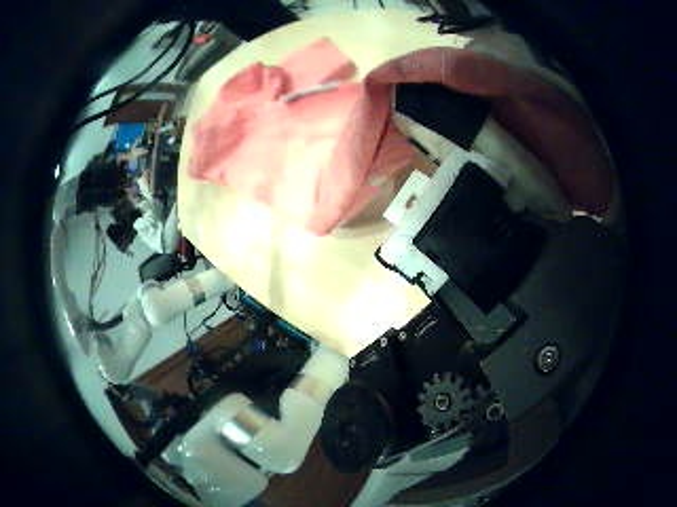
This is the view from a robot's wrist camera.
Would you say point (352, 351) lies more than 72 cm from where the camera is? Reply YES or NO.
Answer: NO
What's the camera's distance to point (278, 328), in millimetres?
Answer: 471 mm
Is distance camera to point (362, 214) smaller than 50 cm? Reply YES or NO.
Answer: YES
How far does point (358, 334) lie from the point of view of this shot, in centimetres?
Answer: 28.6 cm
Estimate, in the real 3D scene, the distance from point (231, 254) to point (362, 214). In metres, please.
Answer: 0.370 m
